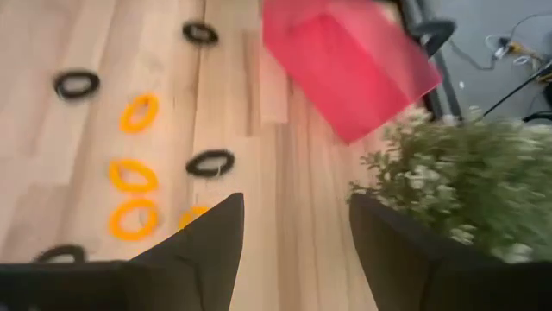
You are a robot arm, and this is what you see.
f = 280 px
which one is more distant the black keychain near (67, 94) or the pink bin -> pink bin
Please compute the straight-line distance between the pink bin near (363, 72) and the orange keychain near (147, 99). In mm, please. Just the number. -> 359
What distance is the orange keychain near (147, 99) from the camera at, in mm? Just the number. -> 390
